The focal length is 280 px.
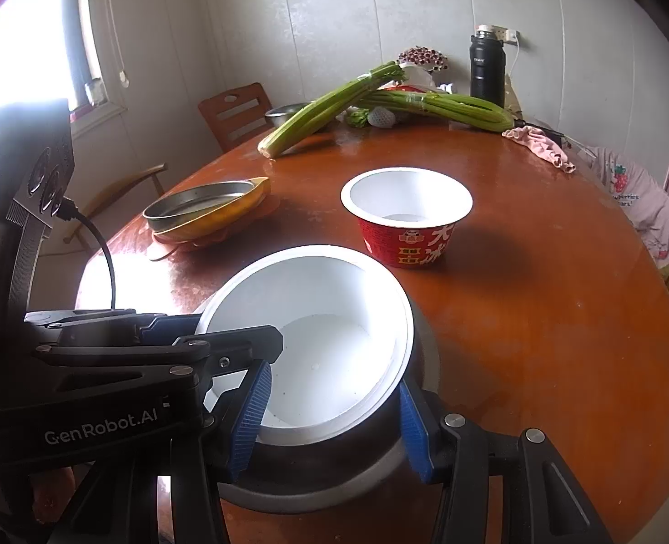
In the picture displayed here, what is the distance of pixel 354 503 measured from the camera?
0.105 metres

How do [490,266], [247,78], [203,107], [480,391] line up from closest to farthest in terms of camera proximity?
1. [480,391]
2. [490,266]
3. [203,107]
4. [247,78]

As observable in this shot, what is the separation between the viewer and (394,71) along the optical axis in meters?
0.528

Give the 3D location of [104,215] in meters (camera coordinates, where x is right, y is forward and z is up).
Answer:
(-0.874, 0.794, 0.239)

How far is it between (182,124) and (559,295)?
146.1 centimetres

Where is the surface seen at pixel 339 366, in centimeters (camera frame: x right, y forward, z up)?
(0.3, 14.6, -5.1)

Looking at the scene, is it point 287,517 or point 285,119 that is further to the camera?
point 285,119

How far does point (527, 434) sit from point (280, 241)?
0.848 feet

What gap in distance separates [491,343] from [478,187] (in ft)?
0.794

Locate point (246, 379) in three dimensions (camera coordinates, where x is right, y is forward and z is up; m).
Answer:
(-0.033, 0.096, -0.040)

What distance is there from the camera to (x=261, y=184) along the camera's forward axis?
0.269 m

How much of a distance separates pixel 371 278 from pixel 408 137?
1.520ft

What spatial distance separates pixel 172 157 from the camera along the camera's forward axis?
1065mm

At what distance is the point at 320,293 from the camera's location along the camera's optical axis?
16.5cm

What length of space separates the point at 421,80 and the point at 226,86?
114.3 cm

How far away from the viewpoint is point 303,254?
0.157m

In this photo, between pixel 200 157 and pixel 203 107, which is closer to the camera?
pixel 203 107

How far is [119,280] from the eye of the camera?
27.8 cm

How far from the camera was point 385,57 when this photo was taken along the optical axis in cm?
91.1

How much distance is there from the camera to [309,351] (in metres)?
0.157

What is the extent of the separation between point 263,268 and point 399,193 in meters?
0.166

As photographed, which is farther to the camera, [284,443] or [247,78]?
[247,78]

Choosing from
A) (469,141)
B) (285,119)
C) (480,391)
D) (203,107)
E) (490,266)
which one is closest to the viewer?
(480,391)
